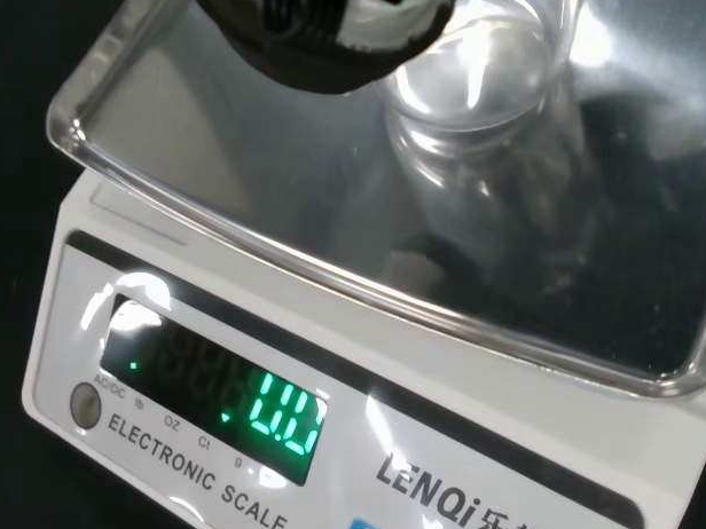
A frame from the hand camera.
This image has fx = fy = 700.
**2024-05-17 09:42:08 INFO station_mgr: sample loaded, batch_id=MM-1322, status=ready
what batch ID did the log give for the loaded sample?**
MM-1322

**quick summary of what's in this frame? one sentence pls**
A white LENQi electronic scale with a lit green display and a shiny metal tray, with a clear round container on the tray and a dark object partly in view at the top.

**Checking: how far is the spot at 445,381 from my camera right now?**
0.165 meters

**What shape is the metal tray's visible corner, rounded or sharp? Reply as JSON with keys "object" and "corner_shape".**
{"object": "metal tray", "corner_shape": "rounded"}

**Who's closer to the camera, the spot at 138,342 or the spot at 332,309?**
the spot at 332,309

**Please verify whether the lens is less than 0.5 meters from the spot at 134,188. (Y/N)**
Y

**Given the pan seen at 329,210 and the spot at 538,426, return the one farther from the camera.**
the pan seen at 329,210

